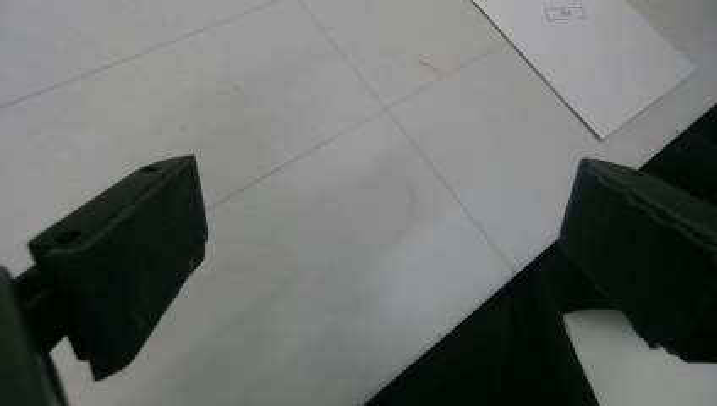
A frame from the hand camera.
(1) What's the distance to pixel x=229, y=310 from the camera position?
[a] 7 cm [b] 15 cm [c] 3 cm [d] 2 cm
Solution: [b]
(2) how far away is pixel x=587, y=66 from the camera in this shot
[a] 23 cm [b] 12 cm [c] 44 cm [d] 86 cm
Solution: [a]
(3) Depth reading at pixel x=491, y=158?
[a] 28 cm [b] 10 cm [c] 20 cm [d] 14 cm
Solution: [c]
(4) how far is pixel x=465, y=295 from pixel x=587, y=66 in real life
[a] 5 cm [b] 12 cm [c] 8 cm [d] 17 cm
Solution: [d]
